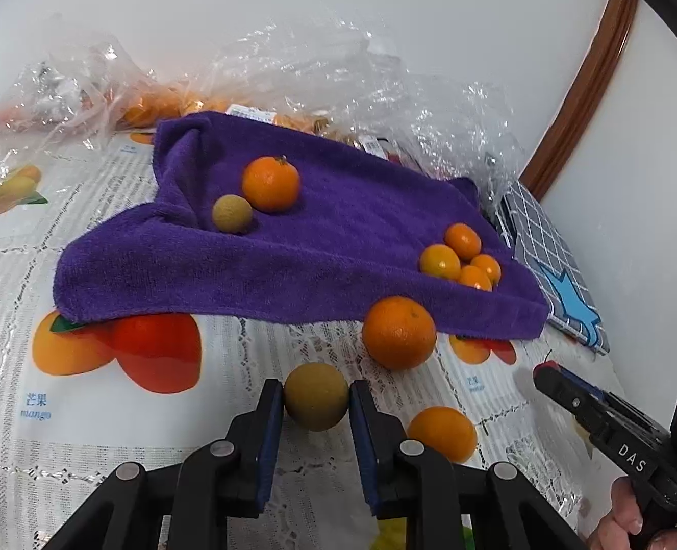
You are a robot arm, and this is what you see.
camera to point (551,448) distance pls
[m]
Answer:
Its depth is about 0.173 m.
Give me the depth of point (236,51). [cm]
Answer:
30.9 cm from the camera.
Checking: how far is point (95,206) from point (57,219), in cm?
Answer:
roughly 2.9 cm
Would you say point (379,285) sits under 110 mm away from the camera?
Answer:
no
